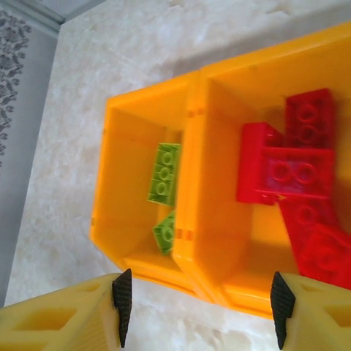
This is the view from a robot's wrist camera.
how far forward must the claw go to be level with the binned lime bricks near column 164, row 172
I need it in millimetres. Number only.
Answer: 210
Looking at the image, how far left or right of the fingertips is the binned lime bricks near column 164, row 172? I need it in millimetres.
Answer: 37 left
